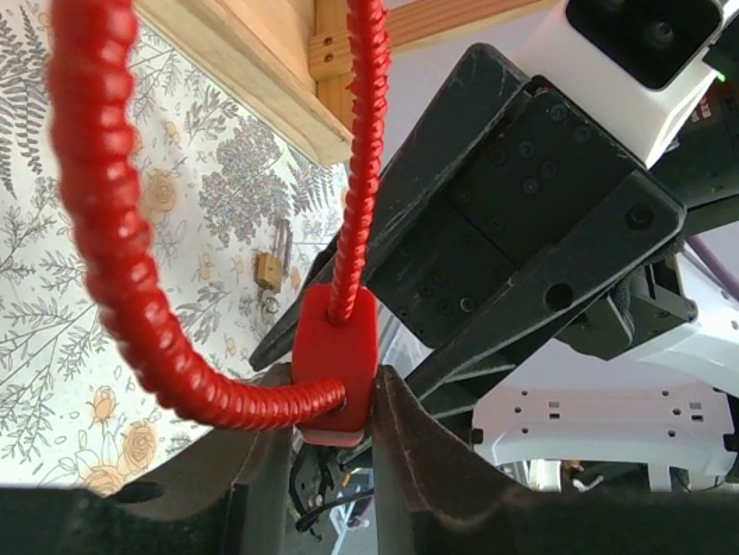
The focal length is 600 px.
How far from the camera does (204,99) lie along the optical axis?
47.7 cm

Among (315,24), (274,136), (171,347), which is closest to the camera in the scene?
(171,347)

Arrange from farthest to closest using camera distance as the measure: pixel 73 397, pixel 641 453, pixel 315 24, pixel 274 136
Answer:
pixel 315 24 → pixel 274 136 → pixel 641 453 → pixel 73 397

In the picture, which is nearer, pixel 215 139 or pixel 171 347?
pixel 171 347

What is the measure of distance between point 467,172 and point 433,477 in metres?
0.14

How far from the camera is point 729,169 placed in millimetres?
241

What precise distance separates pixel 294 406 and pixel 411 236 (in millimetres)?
128

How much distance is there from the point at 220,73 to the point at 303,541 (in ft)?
1.31

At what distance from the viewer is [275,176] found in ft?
1.85

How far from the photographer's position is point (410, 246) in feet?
0.74

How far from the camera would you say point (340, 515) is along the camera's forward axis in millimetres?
583

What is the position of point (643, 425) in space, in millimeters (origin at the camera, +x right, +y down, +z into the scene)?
(214, 116, 474)

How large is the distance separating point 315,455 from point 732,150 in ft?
1.37

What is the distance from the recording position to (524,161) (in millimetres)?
200

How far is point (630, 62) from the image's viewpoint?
0.19 metres

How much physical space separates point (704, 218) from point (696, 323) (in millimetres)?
82

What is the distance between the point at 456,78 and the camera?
193 millimetres

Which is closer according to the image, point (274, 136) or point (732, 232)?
point (274, 136)

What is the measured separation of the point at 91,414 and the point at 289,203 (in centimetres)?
30.6

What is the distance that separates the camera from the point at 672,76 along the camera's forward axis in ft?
0.62

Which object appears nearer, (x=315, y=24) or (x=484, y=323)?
(x=484, y=323)

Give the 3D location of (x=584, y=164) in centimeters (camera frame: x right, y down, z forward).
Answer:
(6.8, -3.6, 19.4)

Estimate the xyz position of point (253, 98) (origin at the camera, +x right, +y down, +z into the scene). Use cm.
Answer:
(-10.1, -15.4, 52.0)
